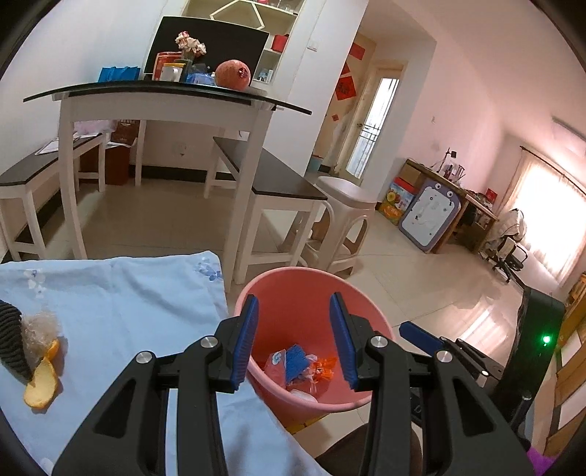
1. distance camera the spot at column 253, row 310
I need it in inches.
4.3 in.
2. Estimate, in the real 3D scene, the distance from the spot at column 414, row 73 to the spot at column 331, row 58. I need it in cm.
126.0 cm.
